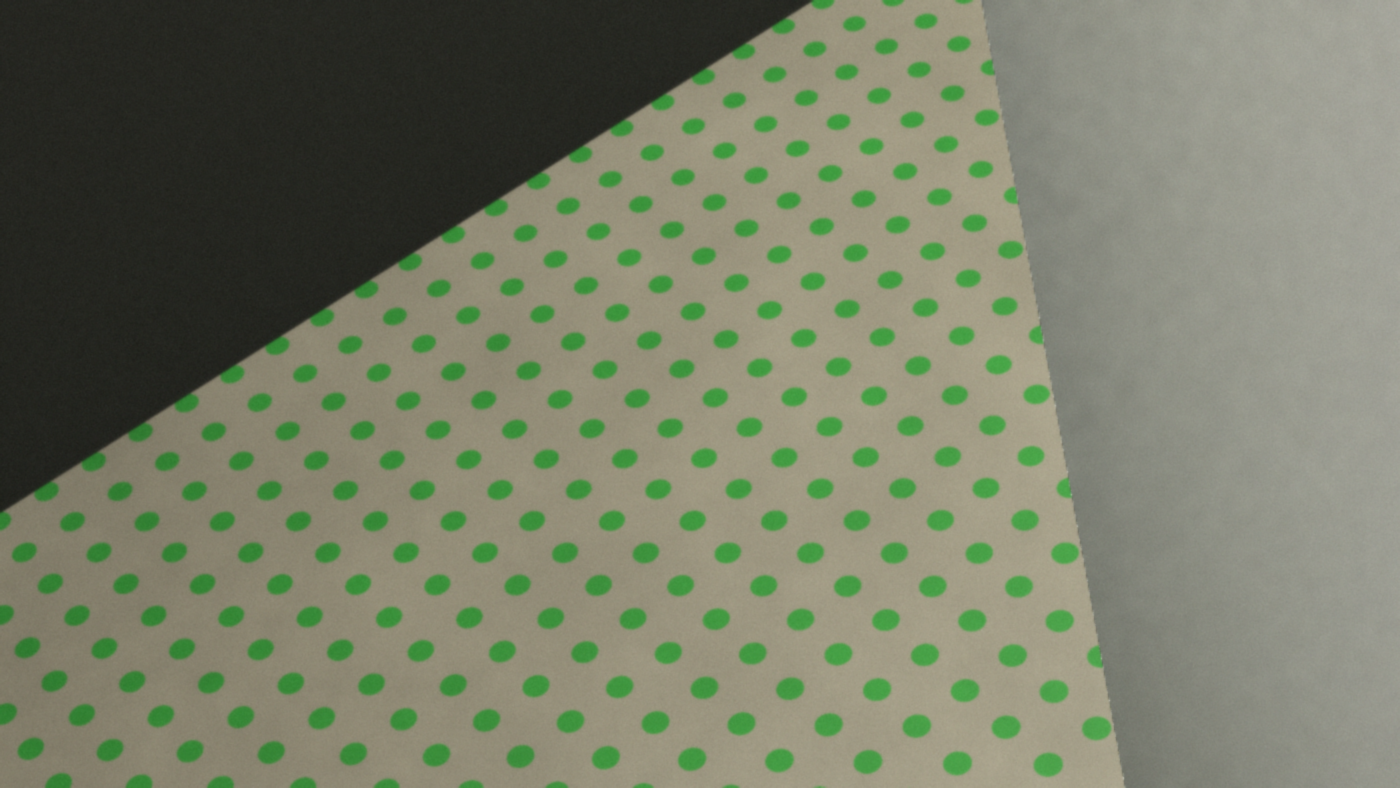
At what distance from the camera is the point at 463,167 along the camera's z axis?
1.09m

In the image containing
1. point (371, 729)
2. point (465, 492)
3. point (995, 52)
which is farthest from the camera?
point (465, 492)

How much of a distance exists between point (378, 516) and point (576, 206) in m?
0.15

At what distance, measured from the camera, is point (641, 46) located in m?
1.11

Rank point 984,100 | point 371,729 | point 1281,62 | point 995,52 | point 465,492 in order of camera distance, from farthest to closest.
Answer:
point 984,100 > point 465,492 > point 371,729 > point 995,52 > point 1281,62

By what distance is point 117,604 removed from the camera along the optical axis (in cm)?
100.6

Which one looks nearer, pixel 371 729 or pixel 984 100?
pixel 371 729

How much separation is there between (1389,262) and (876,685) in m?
0.66

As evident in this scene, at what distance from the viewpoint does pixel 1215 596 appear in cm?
31.6

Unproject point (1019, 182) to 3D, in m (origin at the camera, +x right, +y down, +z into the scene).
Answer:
(0.031, -0.020, 0.299)

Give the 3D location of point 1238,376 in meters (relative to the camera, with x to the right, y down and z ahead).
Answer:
(0.051, -0.002, 0.292)

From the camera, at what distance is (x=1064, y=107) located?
280mm

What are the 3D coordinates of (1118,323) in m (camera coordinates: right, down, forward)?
(0.040, -0.007, 0.296)

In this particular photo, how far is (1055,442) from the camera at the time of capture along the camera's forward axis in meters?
0.98

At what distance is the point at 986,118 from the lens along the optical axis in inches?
43.07

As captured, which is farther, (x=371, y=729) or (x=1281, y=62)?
(x=371, y=729)

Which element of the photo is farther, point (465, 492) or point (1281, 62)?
point (465, 492)

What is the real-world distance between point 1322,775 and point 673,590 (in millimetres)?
645

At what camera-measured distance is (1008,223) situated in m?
1.06

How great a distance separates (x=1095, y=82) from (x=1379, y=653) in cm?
7.5

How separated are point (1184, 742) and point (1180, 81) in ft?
0.31

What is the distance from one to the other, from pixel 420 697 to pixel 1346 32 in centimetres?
72.0

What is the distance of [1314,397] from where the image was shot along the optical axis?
29.2cm
